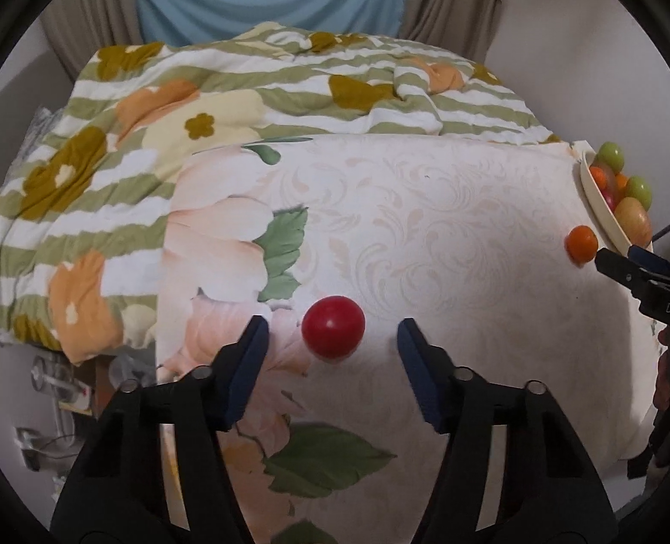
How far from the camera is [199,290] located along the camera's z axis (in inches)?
5.90

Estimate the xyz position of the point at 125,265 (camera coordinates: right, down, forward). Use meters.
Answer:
(-0.345, -0.003, 0.335)

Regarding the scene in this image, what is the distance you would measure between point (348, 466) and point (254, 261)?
13.6 cm

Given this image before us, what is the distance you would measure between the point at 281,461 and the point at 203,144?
1.752 feet

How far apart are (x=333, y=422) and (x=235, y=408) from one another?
7.5 centimetres

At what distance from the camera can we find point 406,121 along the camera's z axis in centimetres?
43.0

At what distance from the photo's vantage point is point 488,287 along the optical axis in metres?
0.165

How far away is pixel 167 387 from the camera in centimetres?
7.0

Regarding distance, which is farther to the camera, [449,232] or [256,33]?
[256,33]

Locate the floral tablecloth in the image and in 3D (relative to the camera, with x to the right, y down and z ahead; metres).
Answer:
(421,232), at (0.061, -0.027, 0.179)

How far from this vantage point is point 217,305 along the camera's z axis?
0.485ft

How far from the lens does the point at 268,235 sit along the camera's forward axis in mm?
169

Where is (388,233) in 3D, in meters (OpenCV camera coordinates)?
(0.037, -0.026, 0.176)

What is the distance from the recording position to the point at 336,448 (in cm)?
12.2

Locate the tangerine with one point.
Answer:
(581,244)

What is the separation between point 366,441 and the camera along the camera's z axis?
124mm

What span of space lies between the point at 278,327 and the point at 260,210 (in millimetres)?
82

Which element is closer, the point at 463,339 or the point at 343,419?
the point at 343,419

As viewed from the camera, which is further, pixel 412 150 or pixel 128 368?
pixel 128 368

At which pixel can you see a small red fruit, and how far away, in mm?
(333, 326), 125 mm
